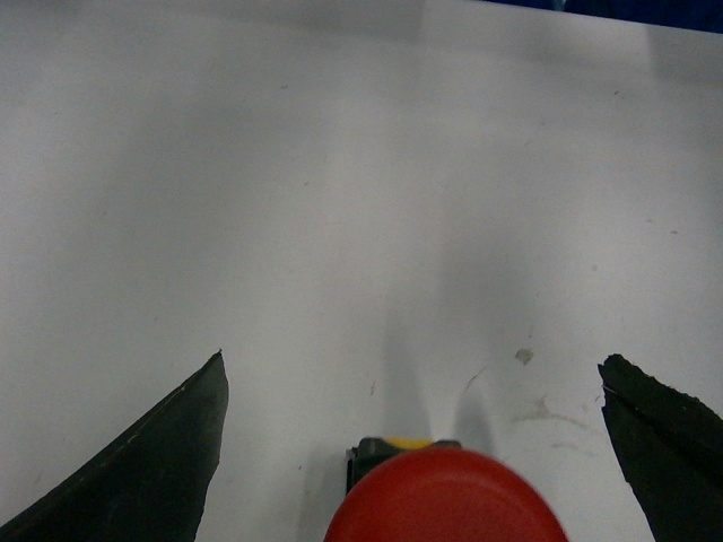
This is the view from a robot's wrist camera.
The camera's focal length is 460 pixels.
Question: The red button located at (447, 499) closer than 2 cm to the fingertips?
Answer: nope

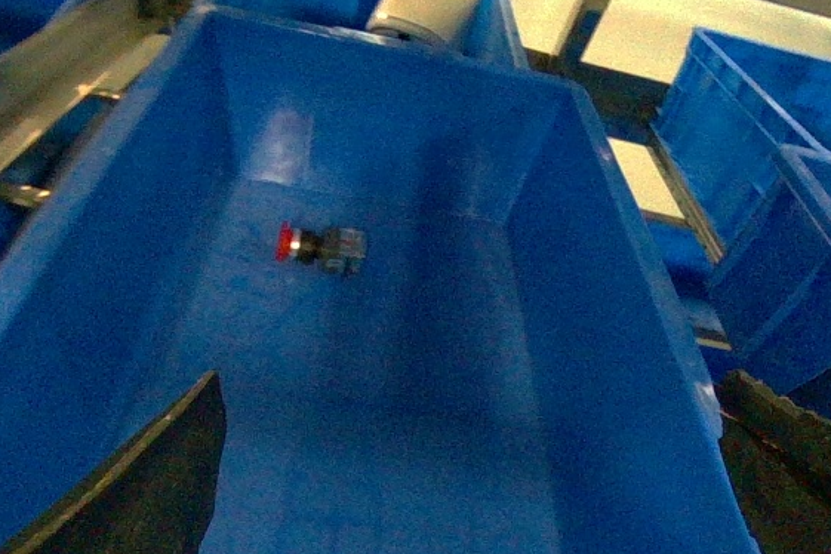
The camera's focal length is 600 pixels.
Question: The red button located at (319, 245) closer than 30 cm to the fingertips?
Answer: nope

